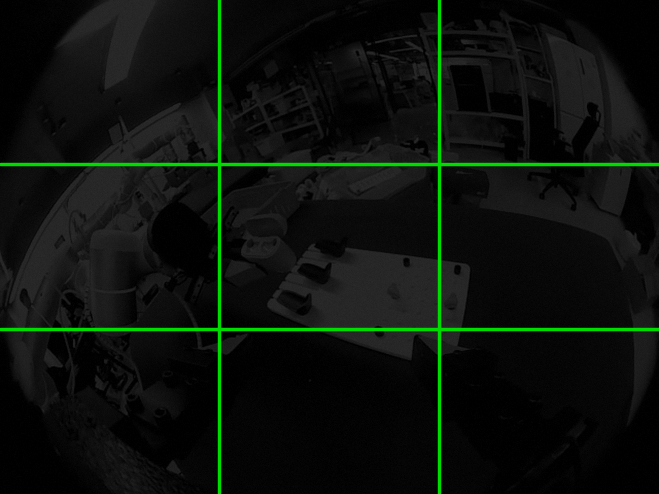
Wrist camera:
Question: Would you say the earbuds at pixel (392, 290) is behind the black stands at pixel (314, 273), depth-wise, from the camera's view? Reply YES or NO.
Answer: NO

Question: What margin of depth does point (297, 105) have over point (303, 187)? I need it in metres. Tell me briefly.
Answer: Looks like 1.970 m.

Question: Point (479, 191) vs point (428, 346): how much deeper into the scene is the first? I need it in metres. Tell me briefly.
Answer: Roughly 0.960 m farther from the camera.

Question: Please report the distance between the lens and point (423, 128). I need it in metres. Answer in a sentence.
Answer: The camera is 3.390 m from point (423, 128).

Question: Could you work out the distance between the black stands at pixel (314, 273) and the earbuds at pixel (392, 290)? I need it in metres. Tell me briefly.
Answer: About 0.130 m apart.

